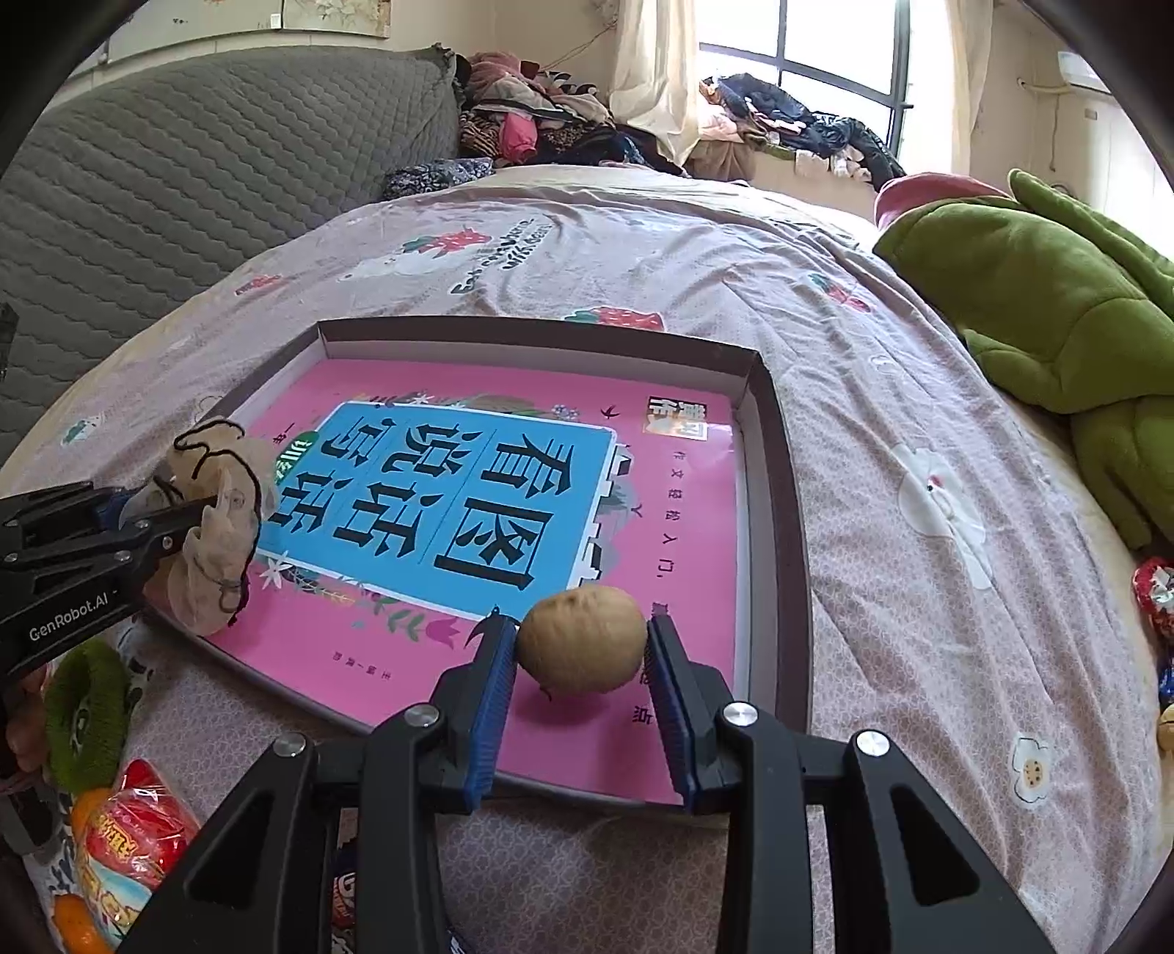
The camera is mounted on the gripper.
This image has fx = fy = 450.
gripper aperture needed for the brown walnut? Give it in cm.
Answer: Approximately 3.2 centimeters.
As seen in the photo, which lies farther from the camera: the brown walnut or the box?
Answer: The box.
